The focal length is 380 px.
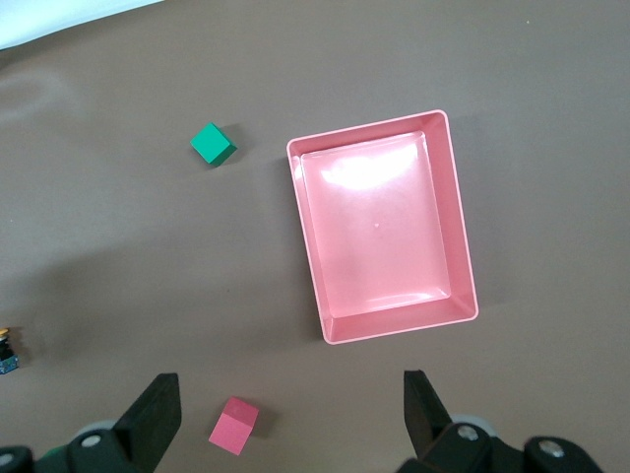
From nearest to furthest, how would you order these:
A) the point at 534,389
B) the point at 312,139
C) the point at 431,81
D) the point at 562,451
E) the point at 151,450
the point at 562,451 → the point at 151,450 → the point at 312,139 → the point at 431,81 → the point at 534,389

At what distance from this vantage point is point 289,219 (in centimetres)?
67.6

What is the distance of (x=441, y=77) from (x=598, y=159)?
11.87 inches

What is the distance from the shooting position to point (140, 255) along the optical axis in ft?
2.277

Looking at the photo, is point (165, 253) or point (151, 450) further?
point (165, 253)

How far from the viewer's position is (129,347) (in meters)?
0.713

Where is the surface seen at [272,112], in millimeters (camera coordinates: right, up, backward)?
(-78, 217, -659)

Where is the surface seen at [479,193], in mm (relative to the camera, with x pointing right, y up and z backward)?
(282, 77, -658)

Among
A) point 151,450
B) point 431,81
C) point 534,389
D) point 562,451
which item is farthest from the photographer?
point 534,389

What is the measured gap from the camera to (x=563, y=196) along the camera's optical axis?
0.652 metres

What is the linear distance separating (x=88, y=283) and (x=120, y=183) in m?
0.197

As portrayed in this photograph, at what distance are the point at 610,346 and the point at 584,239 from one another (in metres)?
0.200

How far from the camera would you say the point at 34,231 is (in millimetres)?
697

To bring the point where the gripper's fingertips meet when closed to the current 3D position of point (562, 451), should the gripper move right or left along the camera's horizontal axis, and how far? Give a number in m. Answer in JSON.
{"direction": "right", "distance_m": 0.071}

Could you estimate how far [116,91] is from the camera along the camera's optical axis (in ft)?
2.184

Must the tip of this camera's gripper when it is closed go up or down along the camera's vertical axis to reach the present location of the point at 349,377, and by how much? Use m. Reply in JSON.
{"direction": "down", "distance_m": 0.198}

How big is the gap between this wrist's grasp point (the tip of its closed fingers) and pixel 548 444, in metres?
0.098

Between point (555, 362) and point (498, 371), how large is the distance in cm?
10.3

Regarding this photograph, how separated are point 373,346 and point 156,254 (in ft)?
1.411

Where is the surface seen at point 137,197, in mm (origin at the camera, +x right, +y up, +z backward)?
(-324, 73, -683)

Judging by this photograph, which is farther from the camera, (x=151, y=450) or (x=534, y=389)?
(x=534, y=389)

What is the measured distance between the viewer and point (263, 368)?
2.315ft

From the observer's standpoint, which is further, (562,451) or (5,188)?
(5,188)

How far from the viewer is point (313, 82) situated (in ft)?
2.134

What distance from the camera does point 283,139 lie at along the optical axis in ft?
2.173

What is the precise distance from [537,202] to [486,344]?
266mm

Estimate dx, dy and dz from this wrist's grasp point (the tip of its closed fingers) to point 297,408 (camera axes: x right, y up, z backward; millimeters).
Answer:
(-25, -259, -547)
